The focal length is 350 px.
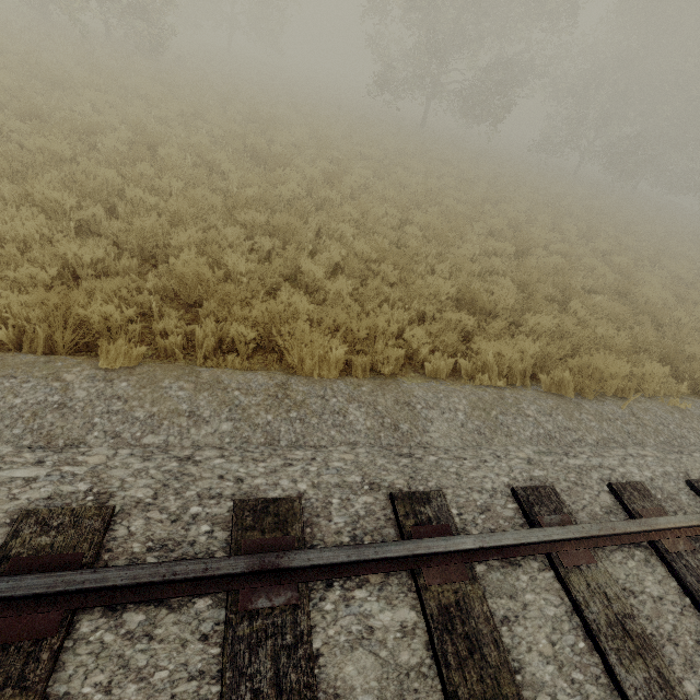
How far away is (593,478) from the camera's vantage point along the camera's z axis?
365cm

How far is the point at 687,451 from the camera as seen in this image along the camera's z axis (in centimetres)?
460

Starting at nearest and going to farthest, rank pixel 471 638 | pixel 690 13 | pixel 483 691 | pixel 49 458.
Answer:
pixel 483 691
pixel 471 638
pixel 49 458
pixel 690 13

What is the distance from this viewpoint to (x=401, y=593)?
7.76ft

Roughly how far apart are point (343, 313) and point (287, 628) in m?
3.97

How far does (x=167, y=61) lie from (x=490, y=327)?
2548 centimetres

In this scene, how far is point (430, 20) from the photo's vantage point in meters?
21.4

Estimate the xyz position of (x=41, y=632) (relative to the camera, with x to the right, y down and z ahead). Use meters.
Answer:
(-1.55, 1.42, 1.75)

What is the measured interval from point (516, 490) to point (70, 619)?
10.8 ft

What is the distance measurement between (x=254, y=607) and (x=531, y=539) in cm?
203

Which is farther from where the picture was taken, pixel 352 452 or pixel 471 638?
pixel 352 452

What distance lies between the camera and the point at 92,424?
2.84 metres

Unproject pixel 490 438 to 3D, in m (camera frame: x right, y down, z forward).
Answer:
(1.57, 0.99, 3.92)

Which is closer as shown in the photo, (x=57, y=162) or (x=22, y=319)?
(x=22, y=319)

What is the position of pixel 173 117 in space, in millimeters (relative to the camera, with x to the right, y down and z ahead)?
(-5650, -7434, 11195)

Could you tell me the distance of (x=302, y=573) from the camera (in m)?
2.23

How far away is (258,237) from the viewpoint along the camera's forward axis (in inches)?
255

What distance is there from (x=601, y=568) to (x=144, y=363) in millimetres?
4669

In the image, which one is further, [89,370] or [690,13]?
[690,13]

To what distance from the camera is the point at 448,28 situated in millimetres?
22094

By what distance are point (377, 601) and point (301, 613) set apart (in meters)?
0.52

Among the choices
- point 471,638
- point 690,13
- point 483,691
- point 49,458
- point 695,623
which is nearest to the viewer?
point 483,691

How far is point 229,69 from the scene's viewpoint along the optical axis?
81.8 ft
